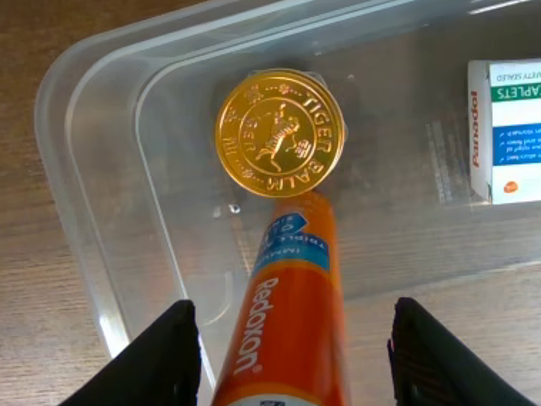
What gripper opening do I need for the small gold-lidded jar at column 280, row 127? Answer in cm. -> About 4.0 centimeters.
